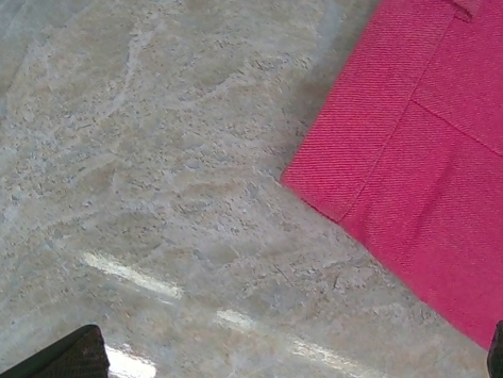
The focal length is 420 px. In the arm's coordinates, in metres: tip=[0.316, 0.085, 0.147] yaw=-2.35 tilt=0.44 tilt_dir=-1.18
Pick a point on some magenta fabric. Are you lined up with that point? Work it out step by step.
Magenta fabric: at (466, 148)
Where the gripper would land: (251, 246)
Offset right in the picture ≈ 0.119 m
Offset up in the picture ≈ 0.054 m
Picture right, in the arm's axes = (cos(yaw), sin(yaw)) = (cos(-2.35), sin(-2.35)) = (-0.703, -0.711)
Picture up, in the arm's axes = (-sin(yaw), cos(yaw)) = (0.711, -0.703)
Move = offset right × picture right + offset up × picture up = 0.119 × (-0.703, -0.711) + 0.054 × (0.711, -0.703) = (-0.045, -0.123) m
Goal = tip + move = (0.316, 0.085) + (-0.045, -0.123) = (0.271, -0.038) m
Distance to move = √((-0.045)² + (-0.123)²) = 0.131 m
Lined up (within 0.02 m)? 0.131 ≥ 0.02, so no
